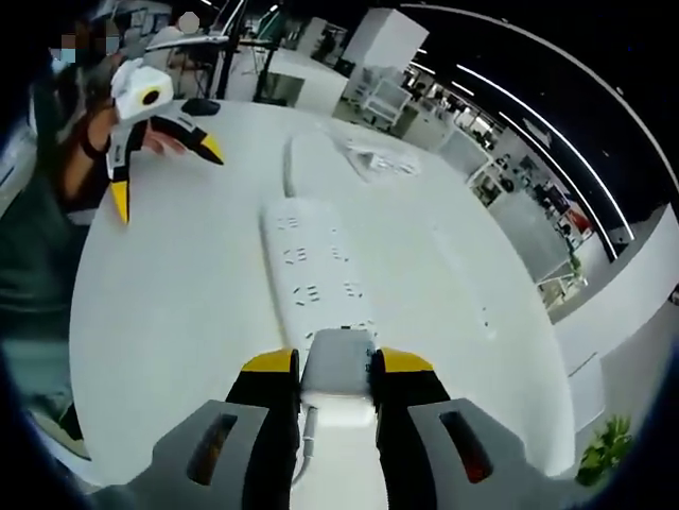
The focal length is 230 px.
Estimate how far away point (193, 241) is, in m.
0.22
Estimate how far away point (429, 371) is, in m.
0.08
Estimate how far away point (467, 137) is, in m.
1.47
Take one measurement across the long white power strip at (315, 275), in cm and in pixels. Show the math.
Physical size ≈ 9.7 cm
Edge pixels: (273, 290), (355, 263)
Size in the image = sqrt((355 - 273)^2 + (290 - 263)^2) = 86 px
